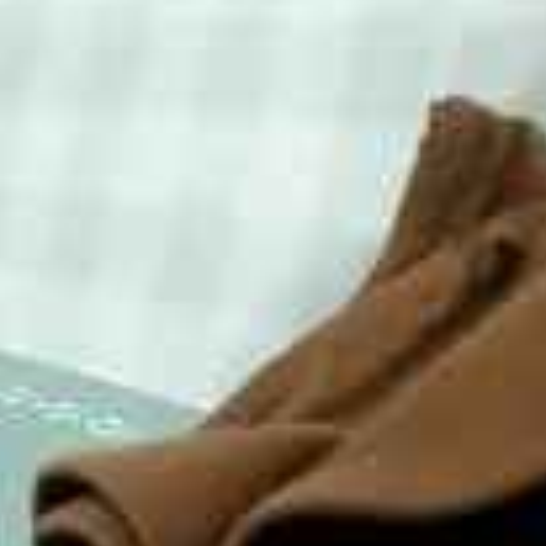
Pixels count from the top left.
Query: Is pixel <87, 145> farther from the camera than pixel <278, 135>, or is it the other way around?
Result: pixel <87, 145>
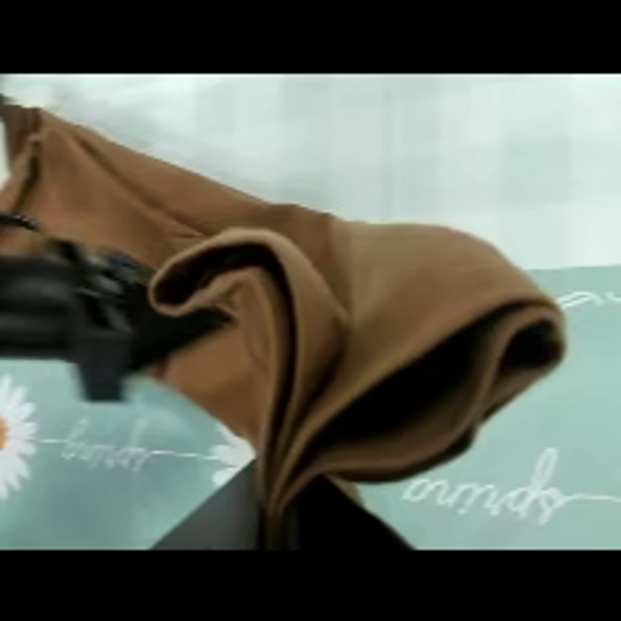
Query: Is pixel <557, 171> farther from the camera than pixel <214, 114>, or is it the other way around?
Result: pixel <214, 114>
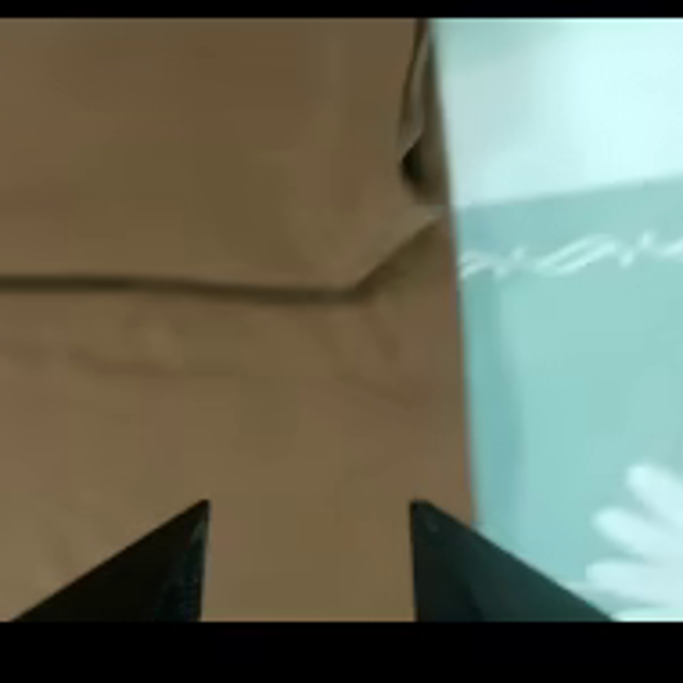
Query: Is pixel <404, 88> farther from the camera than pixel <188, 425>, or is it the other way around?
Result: pixel <188, 425>
